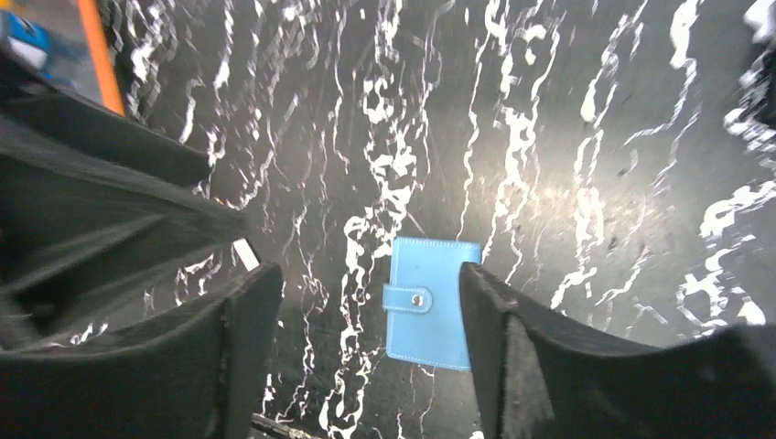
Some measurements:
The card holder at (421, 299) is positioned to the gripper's right.
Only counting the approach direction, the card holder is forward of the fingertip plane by 8.2 cm.
